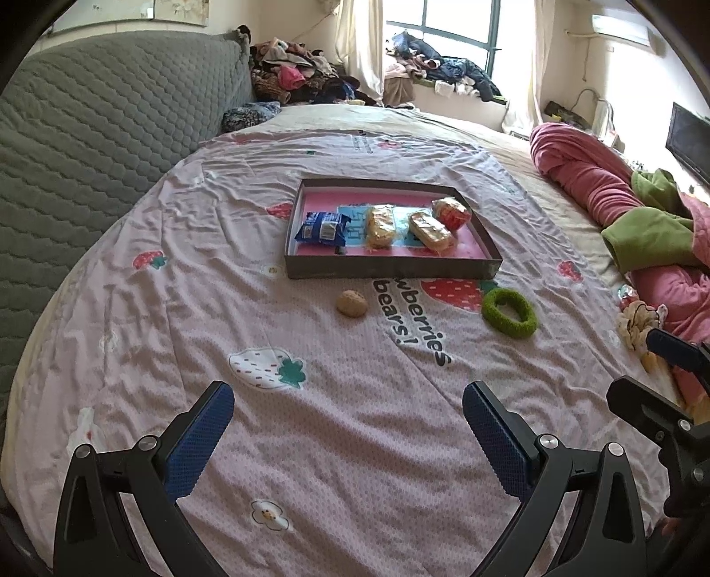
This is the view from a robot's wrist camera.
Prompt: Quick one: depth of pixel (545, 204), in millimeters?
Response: 589 millimeters

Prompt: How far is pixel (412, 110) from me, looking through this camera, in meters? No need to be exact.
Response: 1.31 meters

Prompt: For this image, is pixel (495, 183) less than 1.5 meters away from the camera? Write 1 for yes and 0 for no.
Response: 1

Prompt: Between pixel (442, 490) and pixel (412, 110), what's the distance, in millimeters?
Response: 1758 millimeters

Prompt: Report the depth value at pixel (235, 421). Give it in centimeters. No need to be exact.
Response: 22 centimeters

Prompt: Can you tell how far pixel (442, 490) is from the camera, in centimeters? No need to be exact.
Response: 18 centimeters

